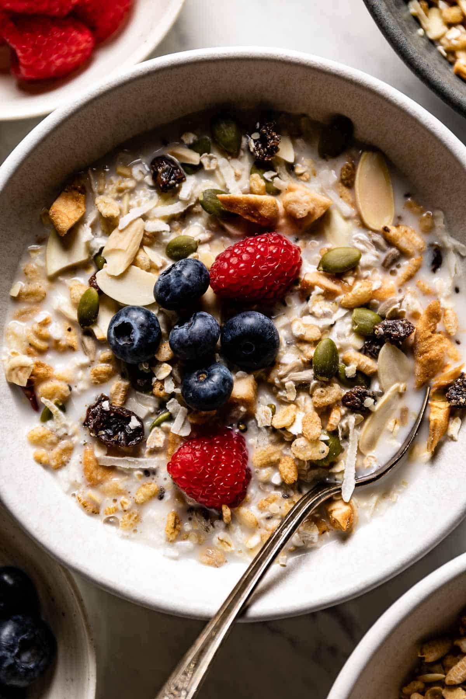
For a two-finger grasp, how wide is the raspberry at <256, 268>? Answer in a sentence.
The true width of the raspberry at <256, 268> is 1.7 cm.
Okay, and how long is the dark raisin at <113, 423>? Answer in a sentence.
In the real world, the longest dimension of the dark raisin at <113, 423> is about 1.6 cm.
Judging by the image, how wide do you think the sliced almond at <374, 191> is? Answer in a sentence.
For the sliced almond at <374, 191>, the width is 1.0 cm.
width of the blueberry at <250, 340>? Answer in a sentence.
For the blueberry at <250, 340>, the width is 1.5 cm.
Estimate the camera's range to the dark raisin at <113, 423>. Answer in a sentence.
From the lens, the dark raisin at <113, 423> is about 28.2 cm away.
